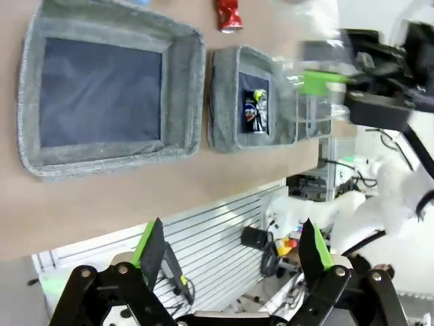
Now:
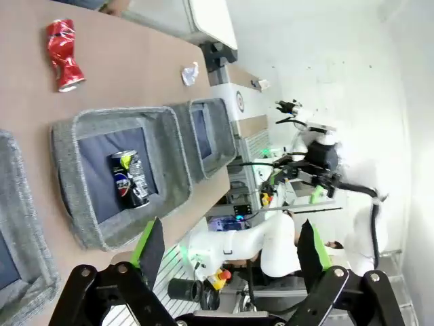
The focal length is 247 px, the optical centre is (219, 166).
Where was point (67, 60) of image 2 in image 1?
[233, 9]
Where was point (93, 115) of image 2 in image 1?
[245, 52]
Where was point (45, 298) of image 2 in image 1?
[183, 152]
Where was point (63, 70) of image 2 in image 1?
[228, 15]
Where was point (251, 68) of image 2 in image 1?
hidden
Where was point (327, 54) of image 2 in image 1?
hidden
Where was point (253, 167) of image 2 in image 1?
[336, 166]
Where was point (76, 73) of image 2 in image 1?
[237, 20]
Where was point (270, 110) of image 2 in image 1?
hidden
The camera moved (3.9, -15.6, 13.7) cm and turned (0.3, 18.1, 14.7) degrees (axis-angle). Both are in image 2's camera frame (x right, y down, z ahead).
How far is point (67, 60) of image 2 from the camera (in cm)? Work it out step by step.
In image 1: (233, 9)
Lens distortion: too large to triangulate
Depth ≈ 32.0 cm
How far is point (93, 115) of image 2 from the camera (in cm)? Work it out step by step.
In image 1: (245, 52)
Lens distortion: too large to triangulate
Depth ≈ 36.3 cm
